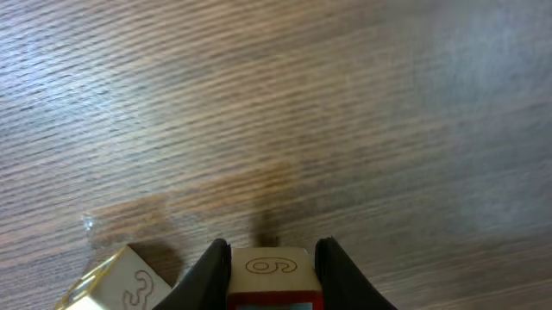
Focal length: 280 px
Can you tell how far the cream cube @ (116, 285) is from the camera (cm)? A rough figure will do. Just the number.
11
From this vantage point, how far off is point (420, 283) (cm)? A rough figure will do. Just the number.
13
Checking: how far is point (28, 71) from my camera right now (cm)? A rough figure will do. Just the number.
10
